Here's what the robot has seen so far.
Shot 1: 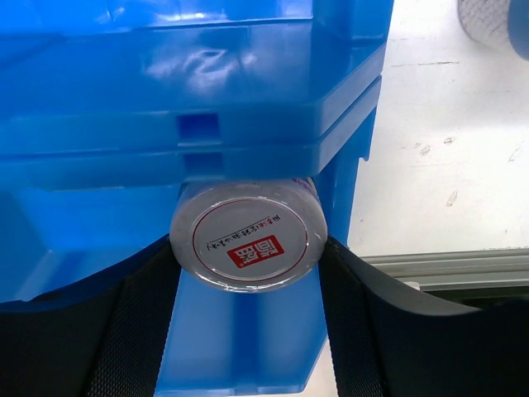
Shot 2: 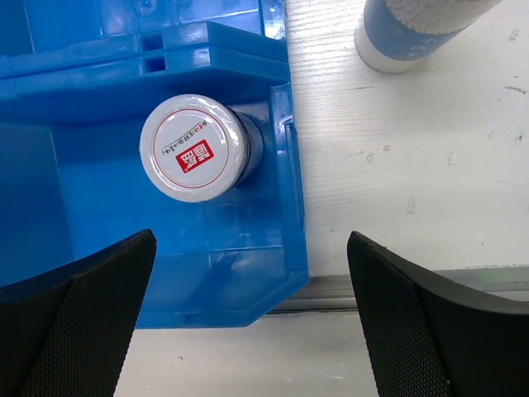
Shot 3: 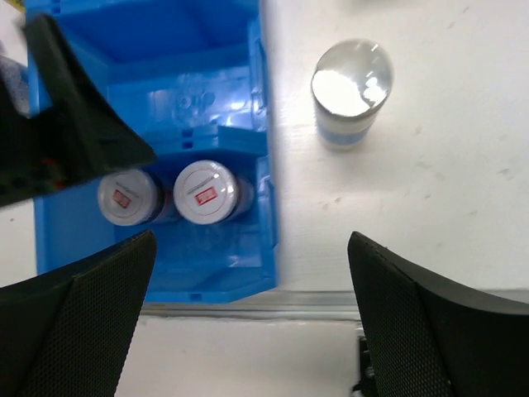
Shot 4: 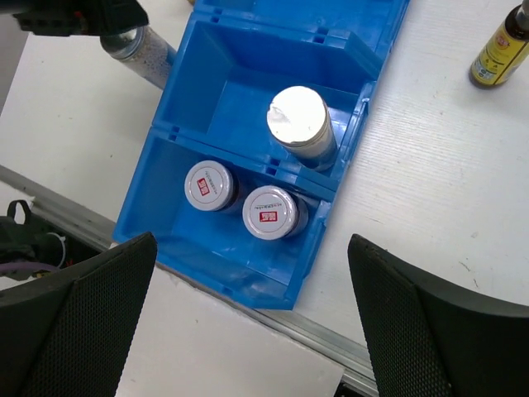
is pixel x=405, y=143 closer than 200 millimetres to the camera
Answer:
no
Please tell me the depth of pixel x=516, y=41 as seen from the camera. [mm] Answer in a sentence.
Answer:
The distance from the camera to pixel x=516, y=41 is 307 millimetres.
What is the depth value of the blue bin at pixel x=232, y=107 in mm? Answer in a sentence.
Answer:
The camera sees the blue bin at pixel x=232, y=107 at a depth of 492 millimetres.
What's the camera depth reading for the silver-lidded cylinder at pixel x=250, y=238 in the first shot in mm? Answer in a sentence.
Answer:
The camera is separated from the silver-lidded cylinder at pixel x=250, y=238 in the first shot by 123 millimetres.
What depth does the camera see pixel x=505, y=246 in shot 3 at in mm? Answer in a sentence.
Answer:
In camera coordinates, pixel x=505, y=246 in shot 3 has a depth of 351 millimetres.
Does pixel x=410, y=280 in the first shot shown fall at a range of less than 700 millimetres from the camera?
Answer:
yes
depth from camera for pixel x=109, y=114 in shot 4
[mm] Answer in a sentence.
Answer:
Pixel x=109, y=114 in shot 4 lies at roughly 568 millimetres from the camera.
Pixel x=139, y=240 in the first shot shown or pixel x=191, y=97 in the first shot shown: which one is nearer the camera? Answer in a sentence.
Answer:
Checking pixel x=139, y=240 in the first shot shown against pixel x=191, y=97 in the first shot shown, the one with less depth is pixel x=191, y=97 in the first shot shown.
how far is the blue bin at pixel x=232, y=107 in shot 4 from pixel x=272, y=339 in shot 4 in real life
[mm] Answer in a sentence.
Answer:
The direct distance between pixel x=272, y=339 in shot 4 and the blue bin at pixel x=232, y=107 in shot 4 works out to 343 millimetres.
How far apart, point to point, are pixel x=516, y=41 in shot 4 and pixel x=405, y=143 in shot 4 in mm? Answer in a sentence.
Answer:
Pixel x=516, y=41 in shot 4 and pixel x=405, y=143 in shot 4 sit about 147 millimetres from each other.
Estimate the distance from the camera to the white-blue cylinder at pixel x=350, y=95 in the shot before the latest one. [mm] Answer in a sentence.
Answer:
In camera coordinates, the white-blue cylinder at pixel x=350, y=95 in the shot before the latest one has a depth of 236 millimetres.
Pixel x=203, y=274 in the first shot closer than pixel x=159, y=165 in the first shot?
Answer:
no
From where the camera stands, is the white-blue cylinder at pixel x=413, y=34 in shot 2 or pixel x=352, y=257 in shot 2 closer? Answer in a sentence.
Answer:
Looking at the white-blue cylinder at pixel x=413, y=34 in shot 2 and pixel x=352, y=257 in shot 2, the camera sits closer to pixel x=352, y=257 in shot 2.
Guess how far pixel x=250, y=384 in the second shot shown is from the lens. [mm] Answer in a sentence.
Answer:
Pixel x=250, y=384 in the second shot shown lies at roughly 310 millimetres from the camera.
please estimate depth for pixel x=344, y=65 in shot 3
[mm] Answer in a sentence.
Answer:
Seen from the camera, pixel x=344, y=65 in shot 3 lies at a depth of 236 millimetres.
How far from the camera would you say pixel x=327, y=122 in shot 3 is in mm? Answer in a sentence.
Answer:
Looking through the camera, pixel x=327, y=122 in shot 3 is about 271 millimetres away.
